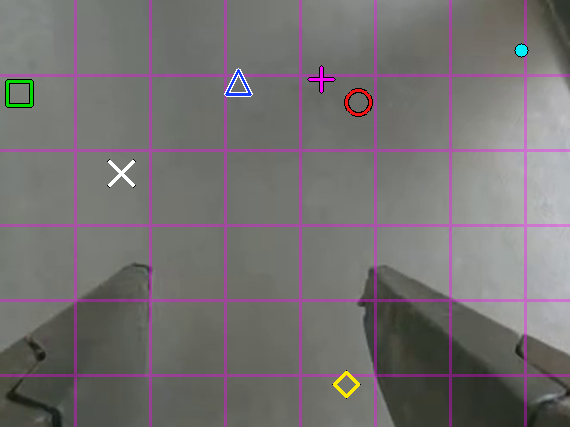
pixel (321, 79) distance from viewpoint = 27 cm
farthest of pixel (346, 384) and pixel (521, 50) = Pixel (521, 50)
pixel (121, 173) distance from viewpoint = 23 cm
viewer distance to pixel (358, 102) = 27 cm
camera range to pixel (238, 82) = 26 cm
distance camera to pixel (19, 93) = 23 cm
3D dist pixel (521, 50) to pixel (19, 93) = 24 cm
